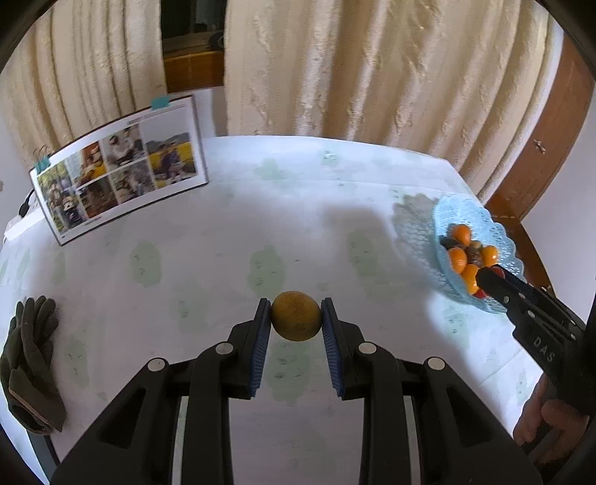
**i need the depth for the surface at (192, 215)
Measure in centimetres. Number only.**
29.1

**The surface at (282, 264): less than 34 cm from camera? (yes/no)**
Yes.

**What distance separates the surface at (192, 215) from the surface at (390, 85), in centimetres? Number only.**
63.1

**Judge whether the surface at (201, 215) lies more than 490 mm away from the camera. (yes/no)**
No.

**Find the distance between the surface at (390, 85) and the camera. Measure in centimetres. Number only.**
50.3

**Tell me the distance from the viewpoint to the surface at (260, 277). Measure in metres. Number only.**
0.251

